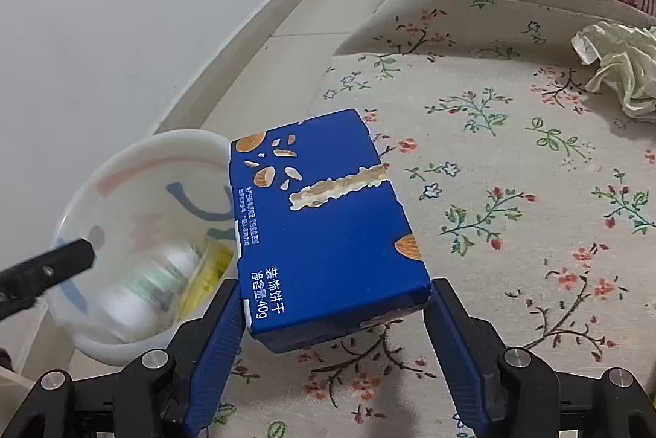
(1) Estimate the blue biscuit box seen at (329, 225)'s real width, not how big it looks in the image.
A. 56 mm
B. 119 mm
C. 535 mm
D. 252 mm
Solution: A.
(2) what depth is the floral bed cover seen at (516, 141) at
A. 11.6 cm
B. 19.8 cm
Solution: B.
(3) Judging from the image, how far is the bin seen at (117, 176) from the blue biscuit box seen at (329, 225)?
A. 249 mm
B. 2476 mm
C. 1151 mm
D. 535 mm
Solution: A.
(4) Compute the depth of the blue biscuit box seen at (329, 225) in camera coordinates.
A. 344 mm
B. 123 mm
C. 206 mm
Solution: B.
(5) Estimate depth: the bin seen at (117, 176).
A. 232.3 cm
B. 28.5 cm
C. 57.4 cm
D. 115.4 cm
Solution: B.
